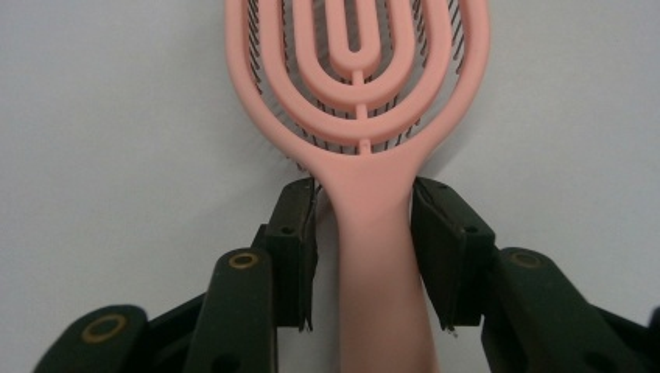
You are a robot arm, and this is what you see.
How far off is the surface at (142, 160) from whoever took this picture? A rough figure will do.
12 cm
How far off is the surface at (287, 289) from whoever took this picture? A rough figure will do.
7 cm
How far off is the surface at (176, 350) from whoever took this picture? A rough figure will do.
6 cm
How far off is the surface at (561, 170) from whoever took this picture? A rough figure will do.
12 cm
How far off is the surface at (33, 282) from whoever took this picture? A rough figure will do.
11 cm
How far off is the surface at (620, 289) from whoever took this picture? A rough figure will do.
11 cm
